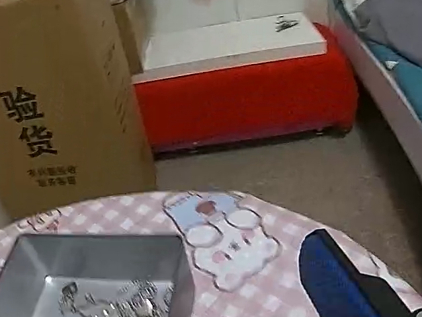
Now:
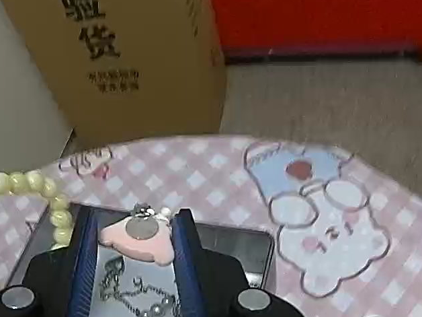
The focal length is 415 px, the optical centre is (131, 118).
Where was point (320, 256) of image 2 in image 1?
[226, 263]
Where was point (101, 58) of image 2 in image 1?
[40, 156]
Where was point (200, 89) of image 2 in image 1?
[131, 180]
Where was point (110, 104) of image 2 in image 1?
[49, 199]
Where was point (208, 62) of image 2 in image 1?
[137, 156]
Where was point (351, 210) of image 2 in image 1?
[247, 229]
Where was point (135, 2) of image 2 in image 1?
[69, 103]
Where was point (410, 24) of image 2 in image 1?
[323, 102]
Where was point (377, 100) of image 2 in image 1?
[298, 176]
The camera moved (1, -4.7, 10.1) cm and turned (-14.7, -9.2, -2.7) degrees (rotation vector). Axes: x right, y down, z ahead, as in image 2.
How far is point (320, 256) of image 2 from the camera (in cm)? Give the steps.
Same point in image 1: (226, 263)
Lens distortion: too large to triangulate
Depth by eye: about 23.9 cm
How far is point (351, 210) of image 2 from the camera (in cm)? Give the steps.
Same point in image 1: (247, 229)
Lens distortion: too large to triangulate
Depth by eye: about 24.9 cm
